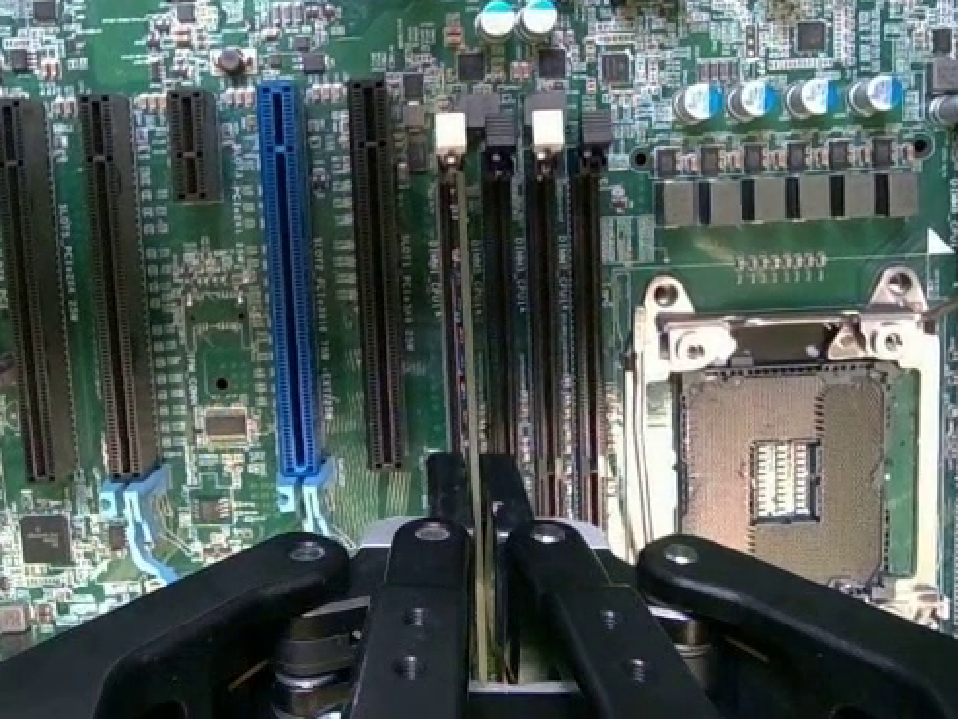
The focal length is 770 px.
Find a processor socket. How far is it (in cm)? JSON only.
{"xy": [785, 466], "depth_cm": 18.5}
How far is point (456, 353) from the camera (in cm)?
18.3
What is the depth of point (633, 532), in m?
0.187
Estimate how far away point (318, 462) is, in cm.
18.0
